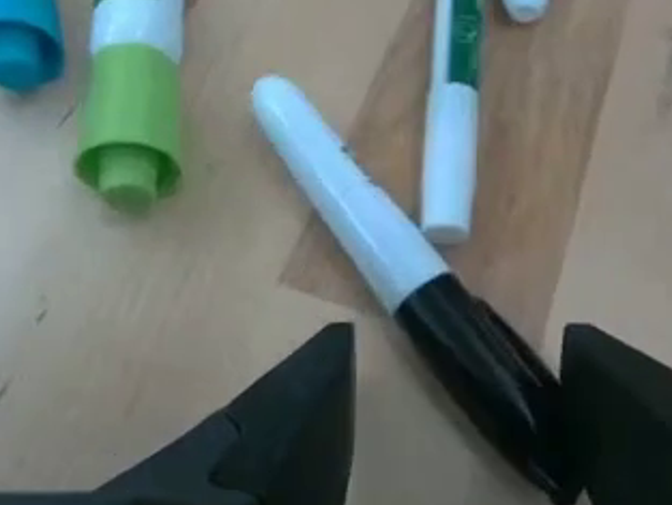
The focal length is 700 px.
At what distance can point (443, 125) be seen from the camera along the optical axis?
12.4 cm

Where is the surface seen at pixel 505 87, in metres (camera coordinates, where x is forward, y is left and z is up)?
(0.139, -0.035, 0.034)

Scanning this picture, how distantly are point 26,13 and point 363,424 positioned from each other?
9.6 centimetres

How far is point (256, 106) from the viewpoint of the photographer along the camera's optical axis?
0.431ft

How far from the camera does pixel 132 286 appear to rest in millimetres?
123

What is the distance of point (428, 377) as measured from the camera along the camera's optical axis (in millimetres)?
114

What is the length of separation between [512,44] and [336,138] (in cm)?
4.8

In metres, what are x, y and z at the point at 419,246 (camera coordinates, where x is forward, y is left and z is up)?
(0.112, -0.014, 0.001)

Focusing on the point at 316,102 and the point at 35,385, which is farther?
the point at 316,102

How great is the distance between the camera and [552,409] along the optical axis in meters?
0.103

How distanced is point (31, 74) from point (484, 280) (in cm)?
9.3

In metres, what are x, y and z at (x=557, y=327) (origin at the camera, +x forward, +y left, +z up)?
(0.117, -0.038, -0.013)

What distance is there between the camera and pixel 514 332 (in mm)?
113

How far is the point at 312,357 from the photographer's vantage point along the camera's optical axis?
93 millimetres

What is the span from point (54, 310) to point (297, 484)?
0.068 metres

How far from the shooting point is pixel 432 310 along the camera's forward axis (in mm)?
107

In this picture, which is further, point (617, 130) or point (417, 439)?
point (617, 130)

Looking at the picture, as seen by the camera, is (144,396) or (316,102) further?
(316,102)

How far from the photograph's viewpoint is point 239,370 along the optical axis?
11.5 centimetres

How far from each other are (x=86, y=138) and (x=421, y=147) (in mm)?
60

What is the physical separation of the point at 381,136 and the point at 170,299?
50mm
